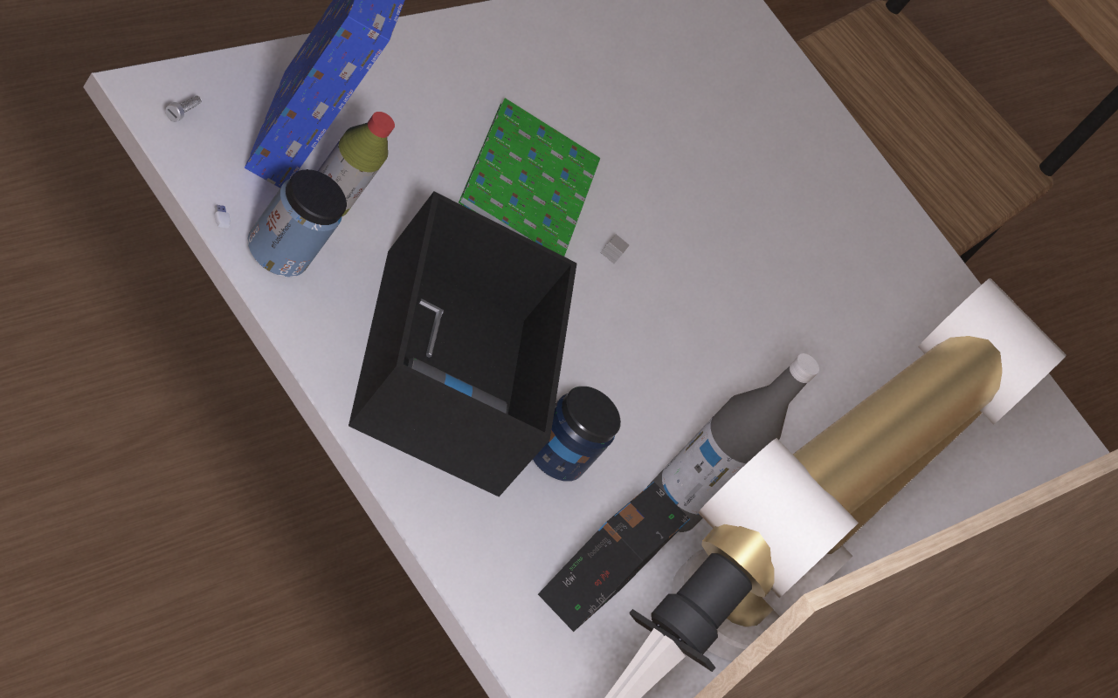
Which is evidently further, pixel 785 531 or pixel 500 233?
pixel 500 233

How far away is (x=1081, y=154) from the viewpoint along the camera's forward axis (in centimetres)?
559.7

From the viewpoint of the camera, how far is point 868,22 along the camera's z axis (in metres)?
4.59

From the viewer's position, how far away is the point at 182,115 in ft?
10.81

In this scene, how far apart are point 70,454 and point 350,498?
43.5 cm

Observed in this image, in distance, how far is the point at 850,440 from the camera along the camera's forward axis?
2.80 metres

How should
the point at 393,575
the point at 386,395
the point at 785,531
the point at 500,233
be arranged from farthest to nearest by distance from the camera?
the point at 393,575
the point at 500,233
the point at 386,395
the point at 785,531

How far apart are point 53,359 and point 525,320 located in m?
0.81

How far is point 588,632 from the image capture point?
10.330 feet

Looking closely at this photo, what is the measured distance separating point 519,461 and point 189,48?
1.48 meters

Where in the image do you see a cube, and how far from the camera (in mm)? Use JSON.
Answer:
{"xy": [615, 249], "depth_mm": 3557}

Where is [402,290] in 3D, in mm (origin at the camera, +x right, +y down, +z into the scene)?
(-183, -68, 3204)

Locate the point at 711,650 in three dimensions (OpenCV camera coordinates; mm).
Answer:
(179, 355, 3224)

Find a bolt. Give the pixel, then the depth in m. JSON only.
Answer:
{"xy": [180, 109], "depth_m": 3.289}

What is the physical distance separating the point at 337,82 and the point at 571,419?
48.0 cm

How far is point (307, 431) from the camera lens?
4.02 m

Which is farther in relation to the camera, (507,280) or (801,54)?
(801,54)

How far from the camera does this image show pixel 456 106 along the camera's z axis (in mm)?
3598

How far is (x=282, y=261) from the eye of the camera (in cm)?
321.2
